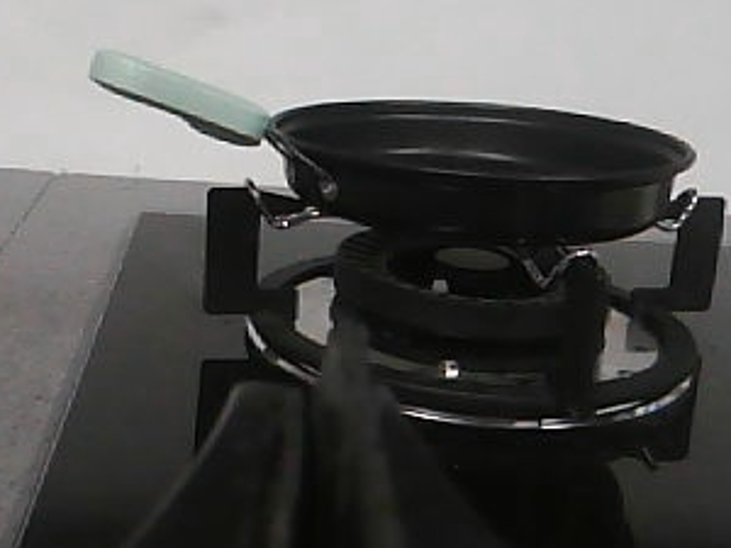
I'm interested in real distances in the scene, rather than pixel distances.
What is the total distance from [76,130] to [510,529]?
0.47m

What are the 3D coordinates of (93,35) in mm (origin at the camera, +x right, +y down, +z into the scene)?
(-165, -145, 713)

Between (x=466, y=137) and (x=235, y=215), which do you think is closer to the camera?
(x=235, y=215)

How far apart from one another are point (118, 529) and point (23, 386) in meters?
0.11

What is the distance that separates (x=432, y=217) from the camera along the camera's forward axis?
403mm

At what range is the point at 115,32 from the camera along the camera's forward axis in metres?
0.71

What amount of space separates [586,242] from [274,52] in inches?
14.24

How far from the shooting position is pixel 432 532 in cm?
9.2

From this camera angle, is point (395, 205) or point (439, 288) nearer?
point (395, 205)

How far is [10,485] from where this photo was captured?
1.169 feet

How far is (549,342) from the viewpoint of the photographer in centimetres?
43.9

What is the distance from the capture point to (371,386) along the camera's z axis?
12.2 centimetres

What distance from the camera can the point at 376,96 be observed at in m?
0.74

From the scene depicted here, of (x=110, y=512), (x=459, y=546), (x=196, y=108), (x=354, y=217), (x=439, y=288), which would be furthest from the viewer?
(x=439, y=288)

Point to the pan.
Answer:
[481,159]

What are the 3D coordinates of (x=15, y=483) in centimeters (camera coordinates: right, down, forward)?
(-10.4, 6.2, 35.8)

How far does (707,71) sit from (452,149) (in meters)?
0.28

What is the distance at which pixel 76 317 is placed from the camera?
1.632ft
